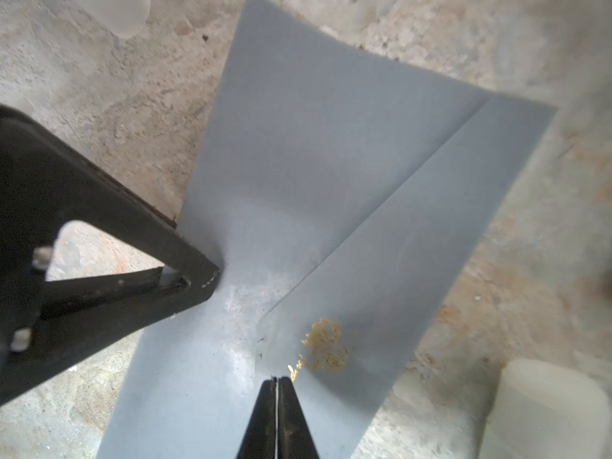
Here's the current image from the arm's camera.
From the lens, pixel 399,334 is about 10 centimeters away.
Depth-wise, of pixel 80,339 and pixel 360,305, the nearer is pixel 80,339.
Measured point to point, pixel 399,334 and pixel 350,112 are 8 centimeters apart.
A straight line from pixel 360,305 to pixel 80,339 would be 10 centimeters long.
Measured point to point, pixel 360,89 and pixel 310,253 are 6 centimeters apart.
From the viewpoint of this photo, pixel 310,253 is 11 centimeters away.
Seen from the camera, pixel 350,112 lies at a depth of 10 centimeters.
